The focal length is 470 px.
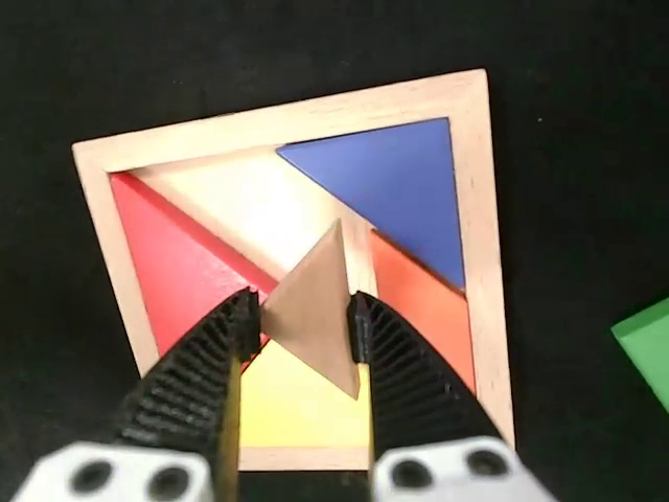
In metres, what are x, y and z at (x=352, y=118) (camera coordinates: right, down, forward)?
(0.002, -0.037, 0.132)

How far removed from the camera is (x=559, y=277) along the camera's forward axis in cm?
13.8

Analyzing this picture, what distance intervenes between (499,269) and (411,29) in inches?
2.82

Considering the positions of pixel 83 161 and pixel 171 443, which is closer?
pixel 171 443

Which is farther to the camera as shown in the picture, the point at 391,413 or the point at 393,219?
the point at 393,219

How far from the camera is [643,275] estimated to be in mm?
134

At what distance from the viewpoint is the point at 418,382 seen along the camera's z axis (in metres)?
0.10

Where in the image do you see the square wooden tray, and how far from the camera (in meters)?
[476,208], 0.136 meters

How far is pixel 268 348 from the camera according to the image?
6.25 inches

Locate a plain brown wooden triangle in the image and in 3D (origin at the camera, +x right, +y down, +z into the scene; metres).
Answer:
[314,307], at (-0.008, 0.015, 0.121)

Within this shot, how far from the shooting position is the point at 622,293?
0.448 feet

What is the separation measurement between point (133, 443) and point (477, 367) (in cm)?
10.1

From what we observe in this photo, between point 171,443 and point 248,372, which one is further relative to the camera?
point 248,372

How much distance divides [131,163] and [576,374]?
153 mm

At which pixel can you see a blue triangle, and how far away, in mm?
[398,173], 136 mm

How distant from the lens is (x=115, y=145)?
14.9 centimetres

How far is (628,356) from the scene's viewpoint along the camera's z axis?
142 millimetres

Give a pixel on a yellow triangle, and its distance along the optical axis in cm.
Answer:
(294,410), 16.4 cm

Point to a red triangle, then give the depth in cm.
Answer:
[178, 251], 15.5 cm

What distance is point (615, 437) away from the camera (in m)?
0.15

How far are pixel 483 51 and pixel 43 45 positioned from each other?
13.3 cm

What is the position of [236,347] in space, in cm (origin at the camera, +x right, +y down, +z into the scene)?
(-2.5, 2.2, 10.7)
